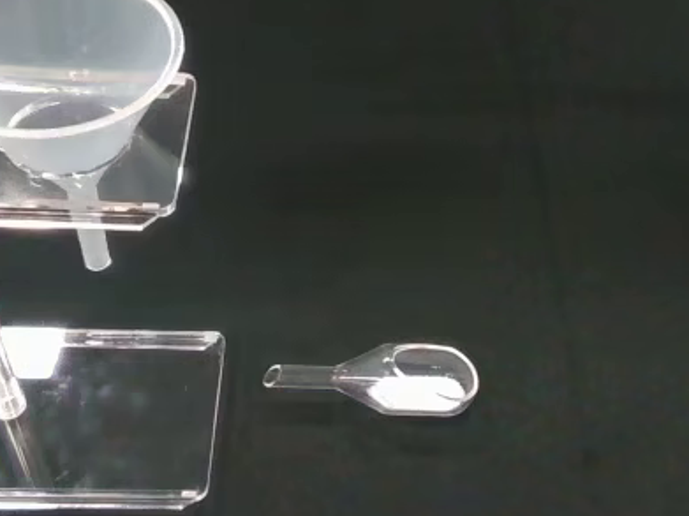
Which lies at the greater depth: the spot at (x=13, y=493) or the funnel at (x=48, y=66)?

spot at (x=13, y=493)

What's the depth to the spot at (x=321, y=254), in metres? Leave out the unit.

0.607

Camera-to-spot at (x=133, y=166) range, in metres? Leave out the unit.

0.385

which of the spot at (x=152, y=286) and the spot at (x=229, y=39) does the camera see from farther away

spot at (x=229, y=39)

For this image, determine the depth of the spot at (x=541, y=37). Measure in metres. Leave out the unit.

0.748

What is the true 3D distance from the funnel at (x=48, y=66) to the spot at (x=541, y=37), in metres? Leave out the unit.

0.437

